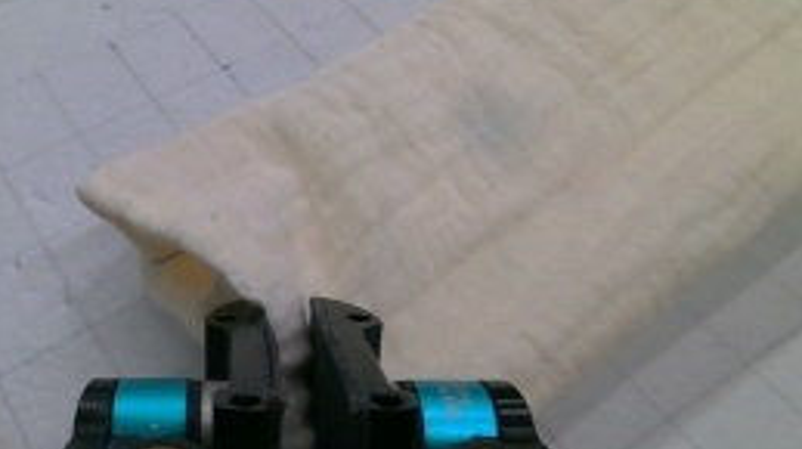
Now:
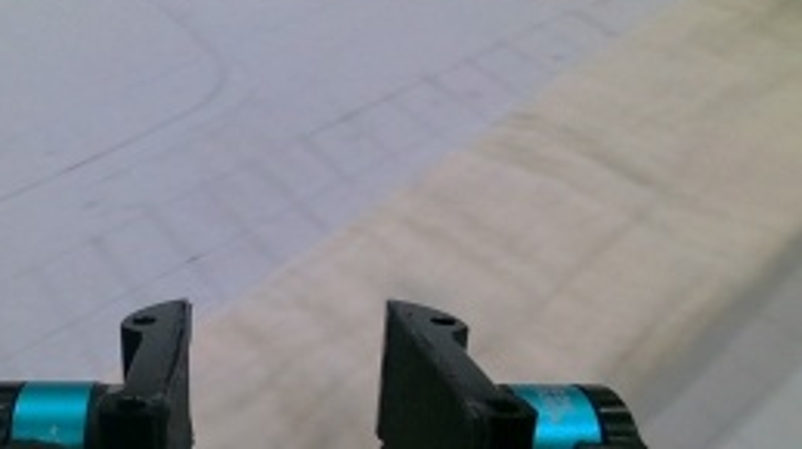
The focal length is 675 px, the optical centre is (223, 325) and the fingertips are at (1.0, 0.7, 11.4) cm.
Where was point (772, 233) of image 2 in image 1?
out of view
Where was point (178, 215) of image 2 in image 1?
[209, 18]
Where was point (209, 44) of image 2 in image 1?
out of view
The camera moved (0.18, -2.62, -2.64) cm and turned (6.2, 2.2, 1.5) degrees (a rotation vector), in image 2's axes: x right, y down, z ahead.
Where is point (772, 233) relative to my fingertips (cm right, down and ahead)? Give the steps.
Same point in image 1: out of view, so can't triangulate
Estimated depth ≈ 20.0 cm
Right of the camera ≈ 16.5 cm
Down from the camera ≈ -2.7 cm
From the fingertips = (right, down, depth) - fingertips = (16.5, -2.7, 20.0) - (1.0, 0.7, 11.4) = (15.5, -3.4, 8.6) cm
Between the fingers? no
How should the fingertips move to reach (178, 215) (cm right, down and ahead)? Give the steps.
Same point in image 1: (209, 18)
Lens distortion: small
With the camera's turn undone = (209, 18) rotated by (-6.2, -2.2, -1.5) degrees = (177, 103)
Shift in y = 103 - 215 = -112 px
Pixels from centre = 103 - 325 = -222 px
Depth = (focal length * move down - pixels from centre * move ahead) / shift = (675 * (-2.62) - (-222) * (-2.64)) / (-112) = (-1768.5 - 586.08) / (-112) = -2354.58 / (-112) = 21.0 cm
Right of the camera = (x - centre x) * depth / focal length = (178 - 223) * 21.0 / 675 = -1.4 cm
Down from the camera = (y - centre y) * depth / focal length = (215 - 325) * 21.0 / 675 = -3.4 cm
From the fingertips = (right, down, depth) - fingertips = (-1.4, -3.4, 21.0) - (1.0, 0.7, 11.4) = (-2.4, -4.1, 9.6) cm
Between the fingers? no
